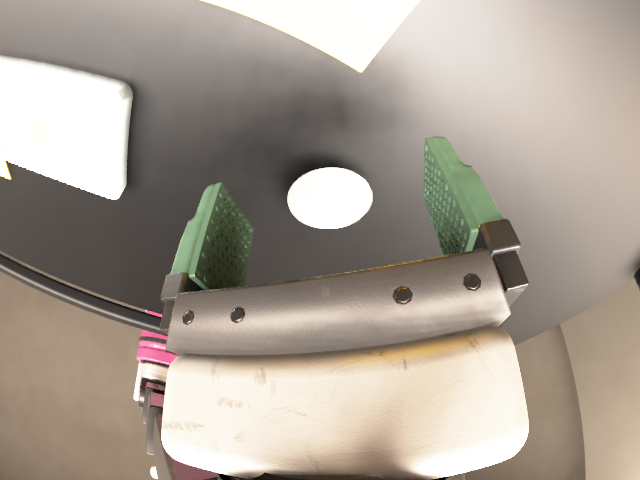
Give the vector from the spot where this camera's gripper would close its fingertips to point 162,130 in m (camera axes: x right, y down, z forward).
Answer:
(-0.110, -0.048, 0.023)

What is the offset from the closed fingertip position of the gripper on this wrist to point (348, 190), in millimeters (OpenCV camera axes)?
(16, -8, 52)

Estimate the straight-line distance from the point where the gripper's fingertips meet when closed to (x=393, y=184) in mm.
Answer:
89

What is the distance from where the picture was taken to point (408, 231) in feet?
0.81

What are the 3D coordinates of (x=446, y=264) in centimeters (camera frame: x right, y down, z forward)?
(3.2, 0.6, 6.3)

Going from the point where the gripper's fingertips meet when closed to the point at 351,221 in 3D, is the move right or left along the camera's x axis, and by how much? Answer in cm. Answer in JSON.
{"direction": "right", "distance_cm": 2.1}

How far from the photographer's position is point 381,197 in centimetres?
21.0

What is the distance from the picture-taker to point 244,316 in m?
0.07

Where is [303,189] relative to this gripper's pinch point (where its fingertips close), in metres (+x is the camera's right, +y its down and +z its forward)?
(-0.015, -0.009, 0.051)

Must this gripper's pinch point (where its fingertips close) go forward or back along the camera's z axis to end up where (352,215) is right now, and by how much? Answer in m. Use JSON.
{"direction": "forward", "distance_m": 0.073}

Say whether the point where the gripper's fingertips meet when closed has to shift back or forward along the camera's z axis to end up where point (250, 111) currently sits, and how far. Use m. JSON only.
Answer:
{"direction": "forward", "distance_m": 0.020}

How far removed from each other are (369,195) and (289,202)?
0.184 ft

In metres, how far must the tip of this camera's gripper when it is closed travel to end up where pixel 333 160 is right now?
0.06

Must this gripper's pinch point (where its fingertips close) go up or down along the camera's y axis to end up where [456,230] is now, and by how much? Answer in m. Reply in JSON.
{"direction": "down", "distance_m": 0.022}

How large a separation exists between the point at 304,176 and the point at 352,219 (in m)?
0.06

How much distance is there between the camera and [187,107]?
141 millimetres

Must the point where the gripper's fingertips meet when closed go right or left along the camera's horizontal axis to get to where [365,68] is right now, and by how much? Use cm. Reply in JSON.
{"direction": "right", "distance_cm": 2.2}

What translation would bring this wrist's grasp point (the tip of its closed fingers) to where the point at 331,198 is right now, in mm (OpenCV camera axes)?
(4, -3, 58)

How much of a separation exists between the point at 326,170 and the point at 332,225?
5.5 centimetres

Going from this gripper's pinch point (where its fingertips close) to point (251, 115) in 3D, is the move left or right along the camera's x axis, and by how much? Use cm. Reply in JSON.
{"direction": "left", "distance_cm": 4.5}
